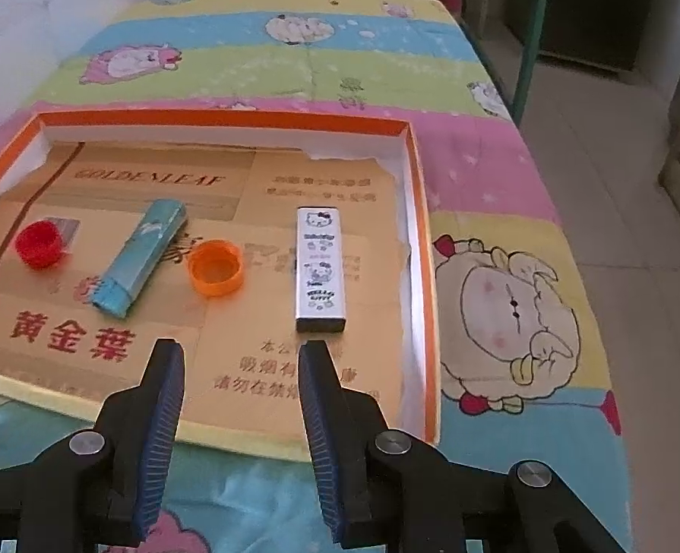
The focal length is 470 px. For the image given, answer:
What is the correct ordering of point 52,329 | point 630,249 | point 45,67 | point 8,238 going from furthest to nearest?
1. point 630,249
2. point 45,67
3. point 8,238
4. point 52,329

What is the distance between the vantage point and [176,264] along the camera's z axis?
0.26 meters

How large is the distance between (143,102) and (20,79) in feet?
0.58

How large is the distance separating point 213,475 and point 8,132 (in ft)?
1.26

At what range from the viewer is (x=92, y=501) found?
6.1 cm

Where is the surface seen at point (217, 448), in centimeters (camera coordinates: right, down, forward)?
(-5.0, 7.5, 18.9)

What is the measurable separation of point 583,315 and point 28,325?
1.066 ft

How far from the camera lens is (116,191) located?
293 millimetres

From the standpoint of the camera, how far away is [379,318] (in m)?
0.25

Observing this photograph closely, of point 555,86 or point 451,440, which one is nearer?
point 451,440

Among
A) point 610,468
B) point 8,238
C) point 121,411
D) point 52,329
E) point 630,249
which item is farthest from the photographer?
point 630,249

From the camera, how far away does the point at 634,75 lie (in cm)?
182.7

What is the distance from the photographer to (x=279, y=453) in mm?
187

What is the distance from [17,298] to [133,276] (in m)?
0.08

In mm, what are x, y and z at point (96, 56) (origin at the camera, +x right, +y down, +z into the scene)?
(-285, -265, 464)

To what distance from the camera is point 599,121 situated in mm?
1488

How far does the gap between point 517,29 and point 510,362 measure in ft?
7.24

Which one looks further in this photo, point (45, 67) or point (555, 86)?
point (555, 86)

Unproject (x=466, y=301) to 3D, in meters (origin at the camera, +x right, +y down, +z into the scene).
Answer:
(0.073, 0.015, 0.261)

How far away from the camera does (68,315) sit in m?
0.23

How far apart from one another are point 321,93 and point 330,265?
220mm

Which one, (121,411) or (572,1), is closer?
(121,411)

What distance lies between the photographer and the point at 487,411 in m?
0.22
